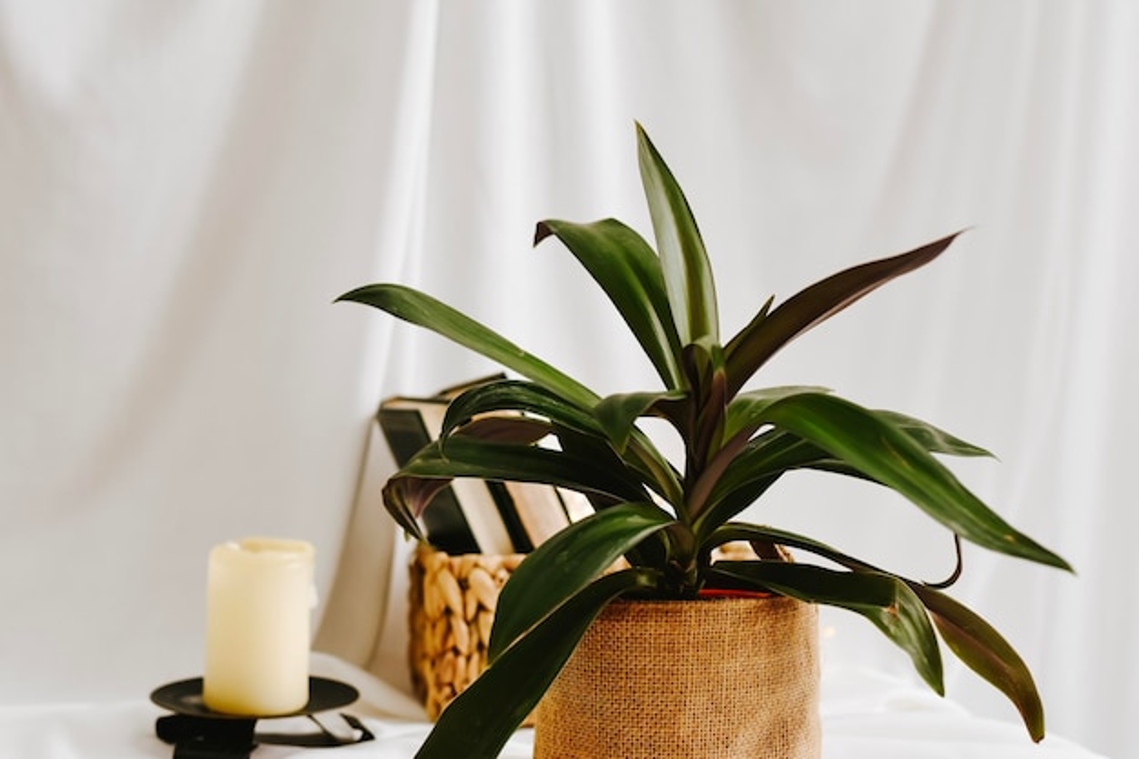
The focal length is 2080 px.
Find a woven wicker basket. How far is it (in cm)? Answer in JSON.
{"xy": [452, 619], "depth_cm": 152.4}
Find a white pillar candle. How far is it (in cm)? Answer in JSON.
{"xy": [259, 627], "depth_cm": 142.5}
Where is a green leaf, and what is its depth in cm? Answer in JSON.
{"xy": [903, 470], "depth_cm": 99.8}
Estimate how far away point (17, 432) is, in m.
1.62
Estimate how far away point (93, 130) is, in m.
1.63
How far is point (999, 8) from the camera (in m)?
1.81
